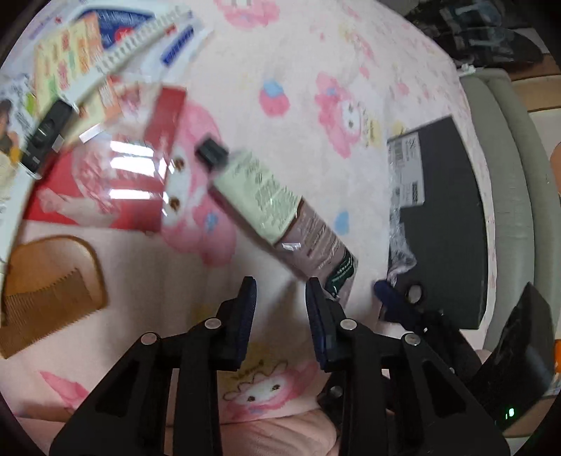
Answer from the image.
does the red packet at pixel 116,182 exceed 20 cm in distance from the camera
Reply YES or NO.
=> NO
The dark box-shaped container at pixel 449,225 is how far from the camera (centimetres)?
=> 16.1 cm
Find the depth of the spot at pixel 113,101. Report lengths in centimetres.
=> 7.8 cm
How much more distant from the viewpoint is the spot at pixel 344,122 than the spot at pixel 285,102 (centimetres)?
=> 3.1 cm
From this vantage point, how far off is the spot at pixel 459,202 (centimetres)?
=> 15.4 cm
Estimate the camera's range to the spot at pixel 188,85. Report lengths in centimetres.
=> 10.5 cm
So how far away from us is the spot at pixel 215,142 in this picture (centimetres)?
=> 11.1 cm
Measure the dark box-shaped container at pixel 449,225 to the red packet at pixel 116,182, straight line. Report lengths in centimetres.
=> 26.0 cm
